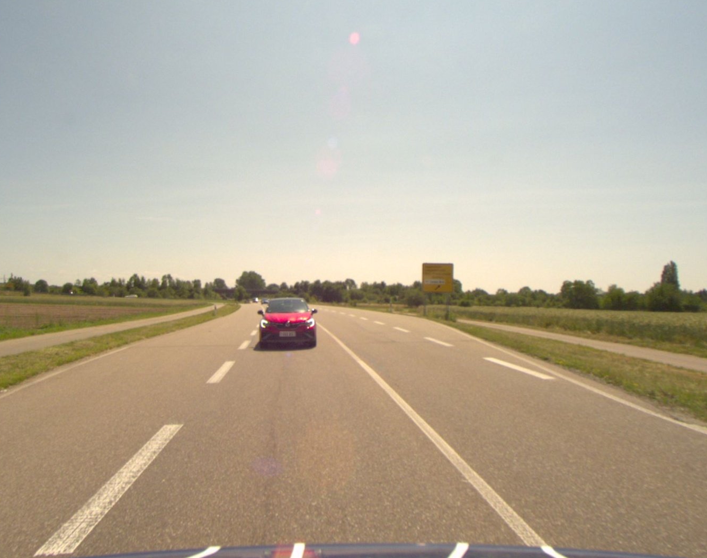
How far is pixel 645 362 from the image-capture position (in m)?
15.8

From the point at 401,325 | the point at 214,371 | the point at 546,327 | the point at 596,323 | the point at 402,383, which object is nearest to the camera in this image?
the point at 402,383

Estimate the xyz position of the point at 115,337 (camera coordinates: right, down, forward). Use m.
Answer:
(-10.46, 2.54, 19.85)

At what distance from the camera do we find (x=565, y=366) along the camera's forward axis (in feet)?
37.7

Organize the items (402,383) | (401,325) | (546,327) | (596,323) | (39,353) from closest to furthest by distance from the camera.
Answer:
(402,383), (39,353), (401,325), (596,323), (546,327)

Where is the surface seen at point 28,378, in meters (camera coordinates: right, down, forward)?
(-6.91, 2.11, 9.38)

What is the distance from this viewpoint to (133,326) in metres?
28.3

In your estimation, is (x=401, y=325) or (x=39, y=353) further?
(x=401, y=325)

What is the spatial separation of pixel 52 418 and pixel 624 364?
1426cm

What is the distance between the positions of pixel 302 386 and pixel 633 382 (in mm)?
6704

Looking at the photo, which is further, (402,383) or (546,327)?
(546,327)

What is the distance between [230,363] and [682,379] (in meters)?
10.7

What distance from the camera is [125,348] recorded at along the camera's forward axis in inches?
625

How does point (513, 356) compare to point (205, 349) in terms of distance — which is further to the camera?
point (205, 349)

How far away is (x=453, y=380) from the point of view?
953 cm

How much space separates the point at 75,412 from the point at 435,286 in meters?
33.8

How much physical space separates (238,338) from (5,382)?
419 inches

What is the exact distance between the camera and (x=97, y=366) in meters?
11.7

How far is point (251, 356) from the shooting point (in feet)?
44.8

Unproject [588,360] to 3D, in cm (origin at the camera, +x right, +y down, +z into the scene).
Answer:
(651, 235, 1437)

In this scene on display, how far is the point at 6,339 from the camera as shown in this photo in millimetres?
17858

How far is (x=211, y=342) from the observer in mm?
17631

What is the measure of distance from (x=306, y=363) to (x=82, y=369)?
221 inches
